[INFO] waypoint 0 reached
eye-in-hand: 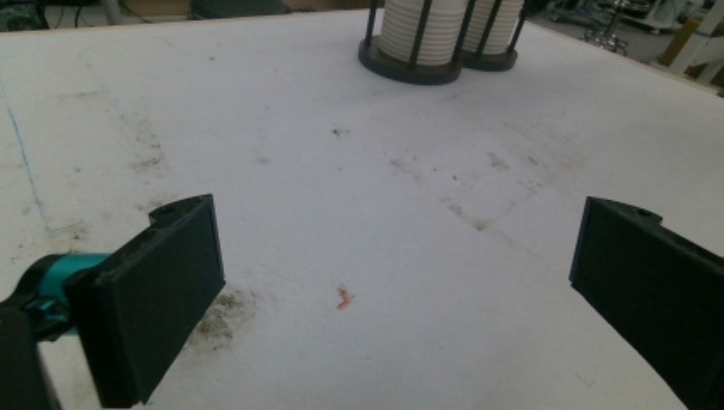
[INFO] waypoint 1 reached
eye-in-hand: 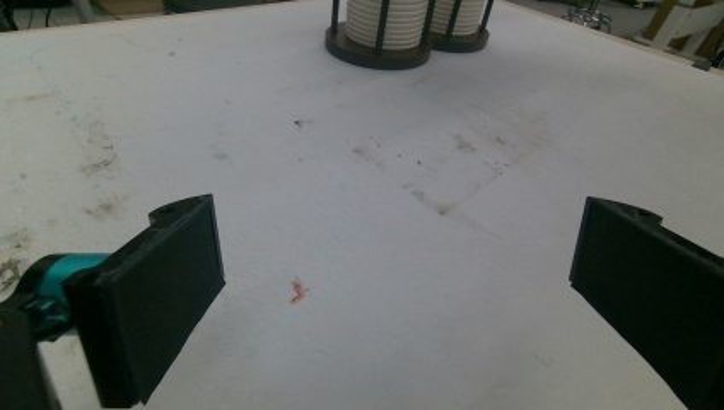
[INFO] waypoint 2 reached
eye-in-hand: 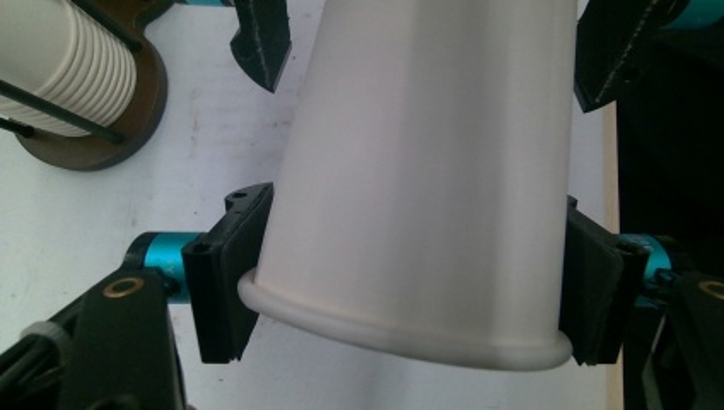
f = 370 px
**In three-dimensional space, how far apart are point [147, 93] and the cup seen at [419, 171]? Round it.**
about 24 centimeters

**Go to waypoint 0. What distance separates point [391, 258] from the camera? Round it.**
about 18 centimeters

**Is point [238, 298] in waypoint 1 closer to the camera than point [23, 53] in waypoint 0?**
yes

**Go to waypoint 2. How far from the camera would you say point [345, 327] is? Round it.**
about 7 centimeters

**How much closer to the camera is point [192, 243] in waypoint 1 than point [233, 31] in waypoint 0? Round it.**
31 centimeters

